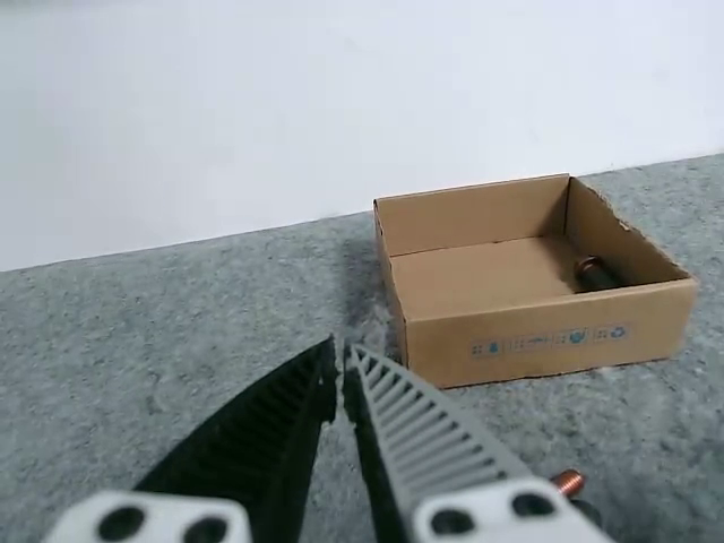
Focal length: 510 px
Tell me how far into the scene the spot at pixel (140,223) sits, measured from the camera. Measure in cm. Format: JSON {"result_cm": 45.2}
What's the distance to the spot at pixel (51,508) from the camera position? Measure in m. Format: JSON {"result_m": 0.246}
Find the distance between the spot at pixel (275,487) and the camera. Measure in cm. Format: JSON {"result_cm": 8.0}
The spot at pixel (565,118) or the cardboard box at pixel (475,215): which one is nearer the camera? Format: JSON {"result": "cardboard box at pixel (475,215)"}
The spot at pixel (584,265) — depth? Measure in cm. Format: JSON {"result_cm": 34.2}
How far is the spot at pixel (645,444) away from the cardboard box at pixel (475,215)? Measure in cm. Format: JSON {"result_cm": 19.9}
